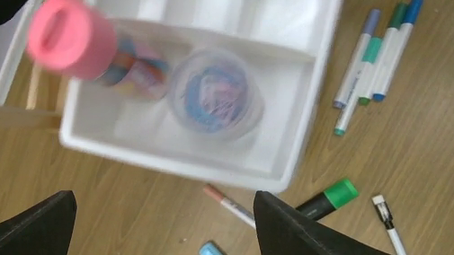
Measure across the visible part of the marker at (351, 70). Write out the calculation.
Physical size ≈ 12.7 cm
Opposite edges: (337, 108), (377, 9)
Size in pixels = √((377 − 337)² + (108 − 9)²) = 107 px
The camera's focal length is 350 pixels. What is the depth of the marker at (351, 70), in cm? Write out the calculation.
Distance from the camera = focal length × physical size ÷ size in pixels = 350 × 12.7 ÷ 107 = 41.5 cm
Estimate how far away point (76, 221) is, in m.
0.58
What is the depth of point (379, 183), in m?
0.43
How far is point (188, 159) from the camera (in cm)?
26.4
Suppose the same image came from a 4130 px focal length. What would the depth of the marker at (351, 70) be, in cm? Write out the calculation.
Distance from the camera = focal length × physical size ÷ size in pixels = 4130 × 12.7 ÷ 107 = 490.2 cm
